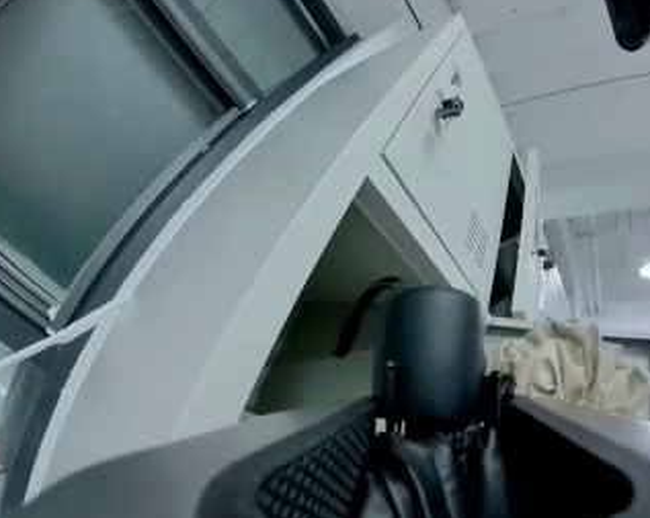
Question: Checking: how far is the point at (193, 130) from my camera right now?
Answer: 97.2 cm.

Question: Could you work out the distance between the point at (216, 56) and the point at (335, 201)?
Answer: 97.4 cm.

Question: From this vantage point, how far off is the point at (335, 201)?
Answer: 22.8 cm.

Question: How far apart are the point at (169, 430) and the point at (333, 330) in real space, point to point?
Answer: 42.2 cm.

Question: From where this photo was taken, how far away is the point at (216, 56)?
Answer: 90.9 cm.

